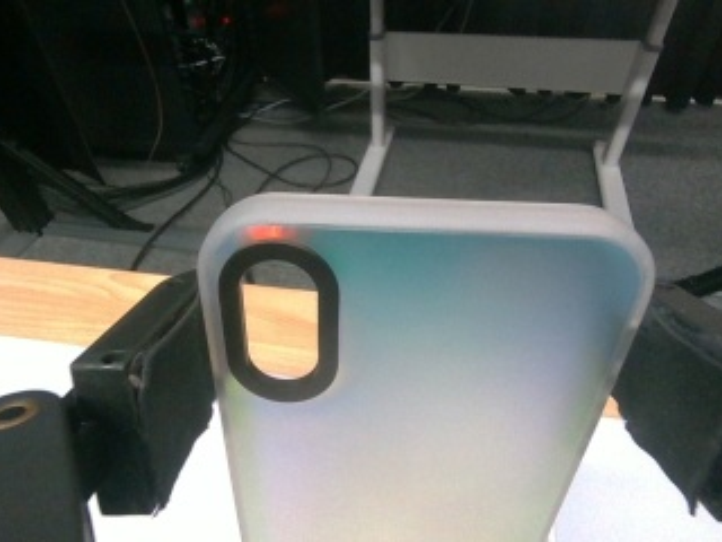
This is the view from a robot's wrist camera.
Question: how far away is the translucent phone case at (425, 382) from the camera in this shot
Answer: Depth: 3.2 inches.

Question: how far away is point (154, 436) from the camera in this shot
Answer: Depth: 2.7 inches.

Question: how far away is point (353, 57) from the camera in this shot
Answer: Depth: 76.0 inches.

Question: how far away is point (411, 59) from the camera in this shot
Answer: Depth: 57.9 inches.

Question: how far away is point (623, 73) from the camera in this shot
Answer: Depth: 54.3 inches.

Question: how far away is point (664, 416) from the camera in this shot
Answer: Depth: 3.1 inches.

